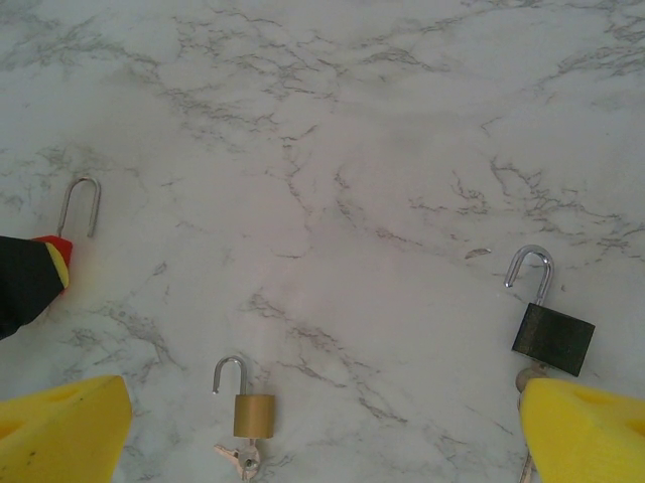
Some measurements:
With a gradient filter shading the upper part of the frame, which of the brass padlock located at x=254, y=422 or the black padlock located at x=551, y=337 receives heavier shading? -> the black padlock
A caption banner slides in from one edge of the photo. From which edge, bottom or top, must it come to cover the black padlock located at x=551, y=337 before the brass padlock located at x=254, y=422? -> top
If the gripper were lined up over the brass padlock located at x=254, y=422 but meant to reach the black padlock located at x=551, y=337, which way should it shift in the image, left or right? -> right
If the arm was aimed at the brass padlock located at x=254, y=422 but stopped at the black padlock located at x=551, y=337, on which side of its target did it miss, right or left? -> right
